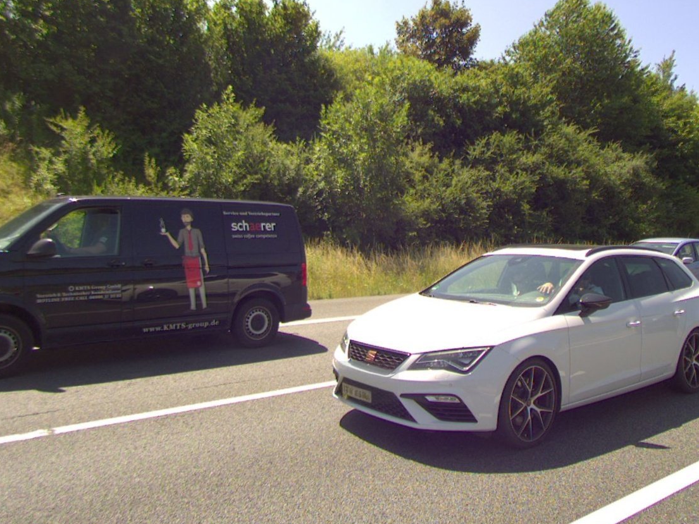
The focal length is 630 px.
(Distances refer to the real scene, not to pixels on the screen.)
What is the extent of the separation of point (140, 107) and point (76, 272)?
56.6 ft

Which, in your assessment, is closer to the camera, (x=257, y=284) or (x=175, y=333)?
(x=175, y=333)

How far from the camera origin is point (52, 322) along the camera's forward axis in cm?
698

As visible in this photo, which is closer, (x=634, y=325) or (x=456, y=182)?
(x=634, y=325)

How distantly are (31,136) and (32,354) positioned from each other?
15.8m

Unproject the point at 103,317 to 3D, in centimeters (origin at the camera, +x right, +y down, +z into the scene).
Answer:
(-276, 60, 728)

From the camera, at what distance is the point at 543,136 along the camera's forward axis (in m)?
27.6

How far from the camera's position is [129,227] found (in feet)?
24.6

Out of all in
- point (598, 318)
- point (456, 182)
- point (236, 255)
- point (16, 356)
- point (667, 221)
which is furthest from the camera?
point (667, 221)

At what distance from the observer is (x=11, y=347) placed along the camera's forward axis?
6.77m

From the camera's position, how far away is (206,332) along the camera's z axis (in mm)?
8159

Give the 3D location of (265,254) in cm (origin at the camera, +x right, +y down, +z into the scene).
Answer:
(-111, -10, 849)

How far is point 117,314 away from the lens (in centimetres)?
733

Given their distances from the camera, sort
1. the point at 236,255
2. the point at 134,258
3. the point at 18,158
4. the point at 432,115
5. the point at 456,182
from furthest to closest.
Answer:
the point at 432,115, the point at 456,182, the point at 18,158, the point at 236,255, the point at 134,258

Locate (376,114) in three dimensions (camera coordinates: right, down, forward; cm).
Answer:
(91, -475, 2078)

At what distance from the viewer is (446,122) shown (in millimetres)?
27348

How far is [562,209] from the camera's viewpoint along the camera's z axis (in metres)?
26.8

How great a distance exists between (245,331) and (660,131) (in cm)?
3440

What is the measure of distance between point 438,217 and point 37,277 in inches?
668

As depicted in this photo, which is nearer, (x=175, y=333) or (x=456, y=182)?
(x=175, y=333)

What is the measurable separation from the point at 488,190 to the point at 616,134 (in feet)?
49.8

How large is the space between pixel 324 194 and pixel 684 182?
2310 centimetres

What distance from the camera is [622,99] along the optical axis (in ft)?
107
